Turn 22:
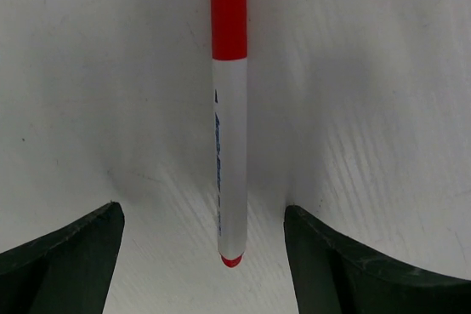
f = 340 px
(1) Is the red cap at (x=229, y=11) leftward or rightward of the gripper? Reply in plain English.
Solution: Right, judging by the image.
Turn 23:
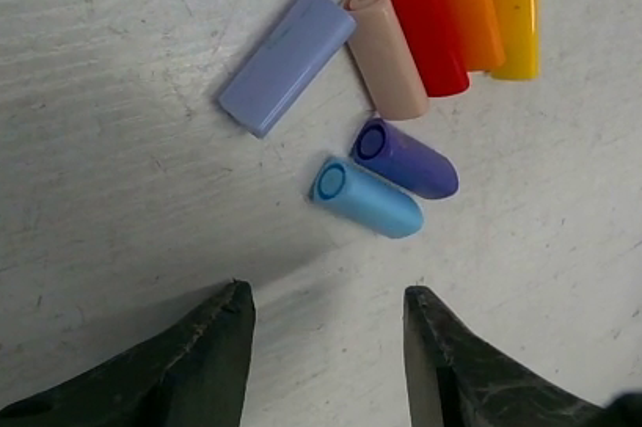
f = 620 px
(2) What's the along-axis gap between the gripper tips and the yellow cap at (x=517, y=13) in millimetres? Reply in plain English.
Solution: 57 millimetres more.
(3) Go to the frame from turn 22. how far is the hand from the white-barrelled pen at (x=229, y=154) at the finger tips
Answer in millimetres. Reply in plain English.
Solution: 31 millimetres in a straight line.
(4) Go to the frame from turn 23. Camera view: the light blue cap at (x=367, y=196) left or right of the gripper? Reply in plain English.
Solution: It's right for the light blue cap at (x=367, y=196).
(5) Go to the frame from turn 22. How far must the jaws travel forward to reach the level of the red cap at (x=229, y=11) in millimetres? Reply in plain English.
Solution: Estimated 31 millimetres.
